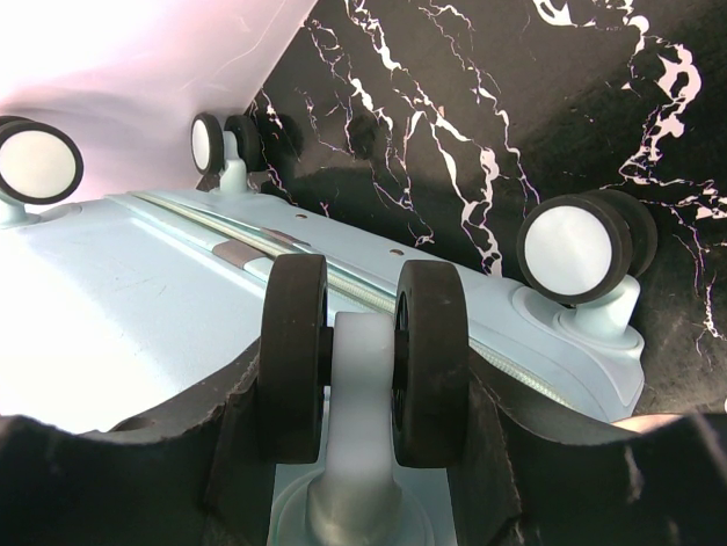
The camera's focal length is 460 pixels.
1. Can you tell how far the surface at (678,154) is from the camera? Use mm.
223 mm
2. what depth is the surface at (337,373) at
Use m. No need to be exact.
0.11 m
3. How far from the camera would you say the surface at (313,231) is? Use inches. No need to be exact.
13 in
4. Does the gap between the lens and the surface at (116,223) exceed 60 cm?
no
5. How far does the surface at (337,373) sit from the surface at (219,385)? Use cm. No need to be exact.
3 cm
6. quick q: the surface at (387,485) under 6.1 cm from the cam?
no
